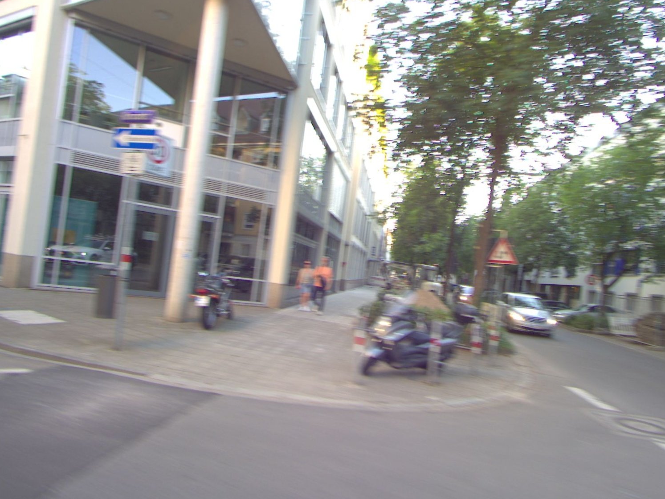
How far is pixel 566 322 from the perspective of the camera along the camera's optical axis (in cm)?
2576

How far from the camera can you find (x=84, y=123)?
37.2 feet

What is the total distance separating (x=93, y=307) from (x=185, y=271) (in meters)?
2.01

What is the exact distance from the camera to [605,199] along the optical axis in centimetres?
2287

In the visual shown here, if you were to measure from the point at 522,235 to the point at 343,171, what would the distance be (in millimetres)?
19119

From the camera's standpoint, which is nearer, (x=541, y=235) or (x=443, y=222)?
(x=443, y=222)

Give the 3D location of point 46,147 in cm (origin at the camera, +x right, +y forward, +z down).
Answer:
(-687, 1096, -235)

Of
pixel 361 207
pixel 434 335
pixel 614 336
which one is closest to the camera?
pixel 434 335

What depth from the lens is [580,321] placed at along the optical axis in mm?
24575

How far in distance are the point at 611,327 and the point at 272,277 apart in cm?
1949

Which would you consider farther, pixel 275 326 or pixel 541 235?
pixel 541 235

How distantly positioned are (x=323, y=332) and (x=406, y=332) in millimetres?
3653

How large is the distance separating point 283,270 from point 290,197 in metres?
2.16

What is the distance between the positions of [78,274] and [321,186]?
10.0 metres

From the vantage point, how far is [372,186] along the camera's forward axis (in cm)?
4292

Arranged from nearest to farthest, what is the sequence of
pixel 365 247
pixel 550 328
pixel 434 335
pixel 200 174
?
pixel 434 335
pixel 200 174
pixel 550 328
pixel 365 247

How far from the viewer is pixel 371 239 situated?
50278mm

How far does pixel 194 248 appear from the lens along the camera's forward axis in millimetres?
9129

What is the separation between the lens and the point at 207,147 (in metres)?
9.17

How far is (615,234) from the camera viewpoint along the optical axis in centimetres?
2388

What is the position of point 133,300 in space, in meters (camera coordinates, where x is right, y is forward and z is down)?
(-4.82, 10.83, 1.18)

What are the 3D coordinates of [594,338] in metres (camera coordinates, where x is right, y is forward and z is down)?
(12.29, 19.95, 4.02)

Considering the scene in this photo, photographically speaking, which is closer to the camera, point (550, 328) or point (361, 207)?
point (550, 328)
